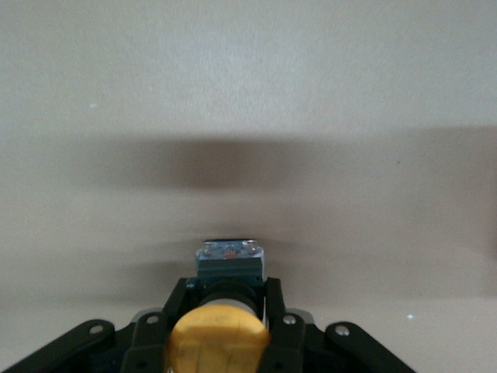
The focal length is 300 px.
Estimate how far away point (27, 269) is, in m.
0.184
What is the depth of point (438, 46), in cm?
16.5
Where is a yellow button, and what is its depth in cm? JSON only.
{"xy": [218, 338], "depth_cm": 10.3}
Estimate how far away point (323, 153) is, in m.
0.176
